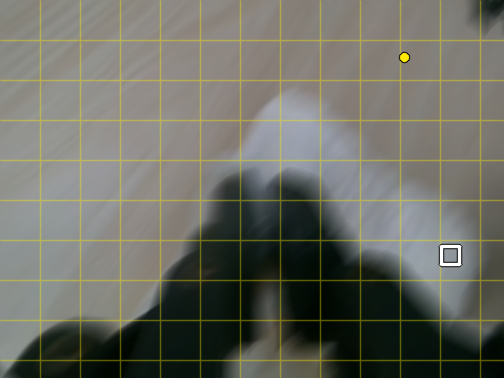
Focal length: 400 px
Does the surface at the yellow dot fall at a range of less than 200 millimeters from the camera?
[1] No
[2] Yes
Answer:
1
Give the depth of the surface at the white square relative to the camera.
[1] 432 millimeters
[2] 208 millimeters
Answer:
2
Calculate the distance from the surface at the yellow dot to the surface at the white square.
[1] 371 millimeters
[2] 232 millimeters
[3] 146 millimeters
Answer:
3
